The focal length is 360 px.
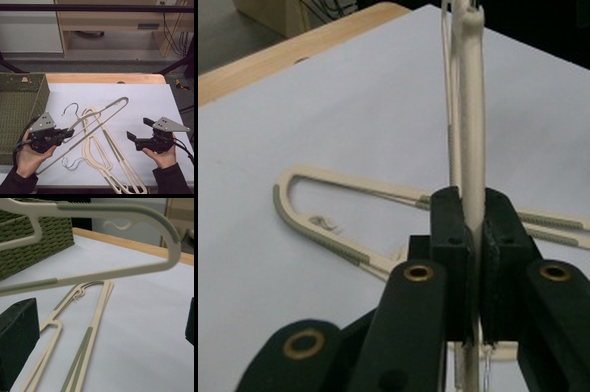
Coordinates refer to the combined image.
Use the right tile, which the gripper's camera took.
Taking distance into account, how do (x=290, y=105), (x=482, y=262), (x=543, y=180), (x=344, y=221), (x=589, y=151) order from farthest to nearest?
1. (x=290, y=105)
2. (x=589, y=151)
3. (x=543, y=180)
4. (x=344, y=221)
5. (x=482, y=262)

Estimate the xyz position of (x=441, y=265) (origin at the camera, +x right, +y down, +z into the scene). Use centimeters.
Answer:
(1.1, 1.5, 7.7)

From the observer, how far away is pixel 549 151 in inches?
14.77

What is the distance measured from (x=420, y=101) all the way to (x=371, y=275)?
236mm

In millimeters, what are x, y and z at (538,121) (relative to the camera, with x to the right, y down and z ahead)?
(173, -89, 408)

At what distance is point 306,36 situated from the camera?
0.579 m

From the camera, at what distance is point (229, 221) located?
32.5cm

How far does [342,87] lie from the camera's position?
1.485 feet

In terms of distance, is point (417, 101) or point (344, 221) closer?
point (344, 221)

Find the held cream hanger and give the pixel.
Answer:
(469, 105)

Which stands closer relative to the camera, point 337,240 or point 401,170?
point 337,240

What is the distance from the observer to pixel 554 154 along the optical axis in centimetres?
37.1

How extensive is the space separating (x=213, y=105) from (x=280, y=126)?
91 millimetres

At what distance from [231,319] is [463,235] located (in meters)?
0.244

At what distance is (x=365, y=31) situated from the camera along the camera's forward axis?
58.7 cm

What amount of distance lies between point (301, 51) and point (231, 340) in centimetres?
43.2

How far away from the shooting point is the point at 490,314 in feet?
0.253

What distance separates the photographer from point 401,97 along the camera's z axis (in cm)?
43.9
